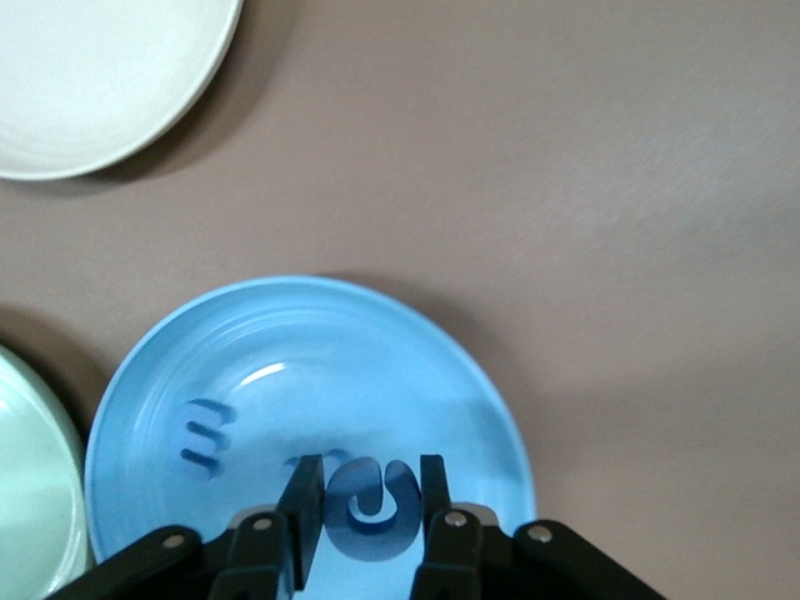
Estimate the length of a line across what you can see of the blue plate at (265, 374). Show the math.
Physical size ≈ 16.7 cm
Edge pixels: (93, 425), (499, 396)
Size in the image = √((499 − 93)² + (425 − 396)²) = 407 px
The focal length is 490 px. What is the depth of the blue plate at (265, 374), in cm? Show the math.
Distance from the camera = focal length × physical size ÷ size in the image = 490 × 16.7 ÷ 407 = 20.1 cm
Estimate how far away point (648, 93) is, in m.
0.203
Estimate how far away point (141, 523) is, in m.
0.211
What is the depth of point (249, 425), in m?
0.214
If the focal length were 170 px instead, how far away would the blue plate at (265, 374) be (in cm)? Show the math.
Distance from the camera = focal length × physical size ÷ size in the image = 170 × 16.7 ÷ 407 = 7.0 cm
